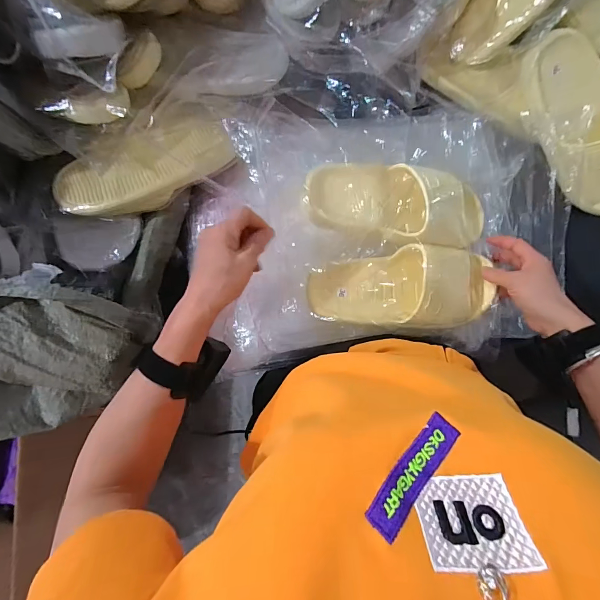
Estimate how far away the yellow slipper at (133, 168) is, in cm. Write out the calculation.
Edges: (62, 210), (225, 128)
Physical size across the view ≈ 25.0 cm
Size in pixels = √((225 − 62)² + (210 − 128)²) = 182 px
Focal length ≈ 350 px
Distance from the camera = focal length × physical size ÷ size in pixels = 350 × 25.0 ÷ 182 = 48.1 cm
